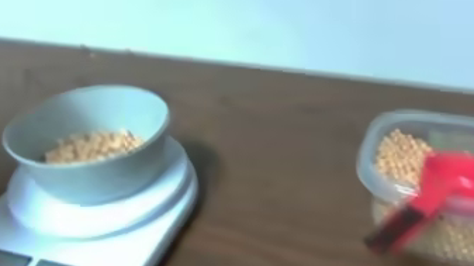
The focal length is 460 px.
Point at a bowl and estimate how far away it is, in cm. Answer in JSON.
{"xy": [97, 109], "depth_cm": 39.7}
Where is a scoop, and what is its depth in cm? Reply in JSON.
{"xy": [460, 175], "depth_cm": 32.4}
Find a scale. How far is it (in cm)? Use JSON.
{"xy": [49, 258], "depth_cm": 32.4}
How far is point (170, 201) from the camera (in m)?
0.36
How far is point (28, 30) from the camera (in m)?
0.69
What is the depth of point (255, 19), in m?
0.60
